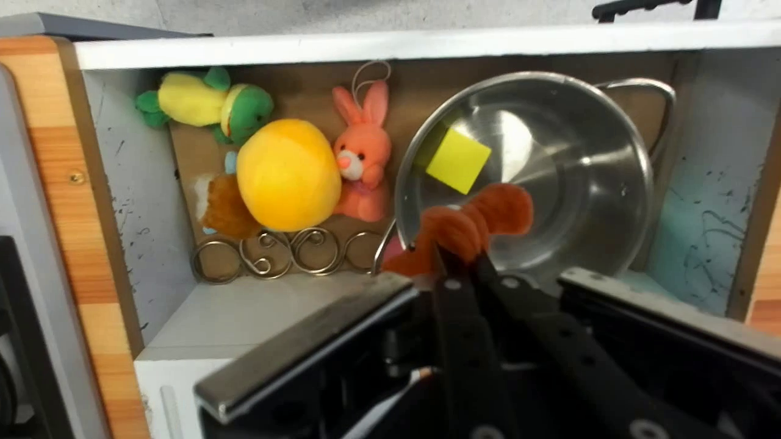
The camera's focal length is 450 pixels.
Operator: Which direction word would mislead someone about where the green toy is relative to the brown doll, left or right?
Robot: Right.
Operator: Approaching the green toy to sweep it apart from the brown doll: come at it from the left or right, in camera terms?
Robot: Right.
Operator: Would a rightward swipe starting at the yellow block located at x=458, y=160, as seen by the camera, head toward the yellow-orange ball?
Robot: No.
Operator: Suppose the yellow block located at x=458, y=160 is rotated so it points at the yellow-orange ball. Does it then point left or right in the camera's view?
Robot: Left.
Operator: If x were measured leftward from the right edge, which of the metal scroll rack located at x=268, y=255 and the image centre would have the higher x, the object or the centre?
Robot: The object.
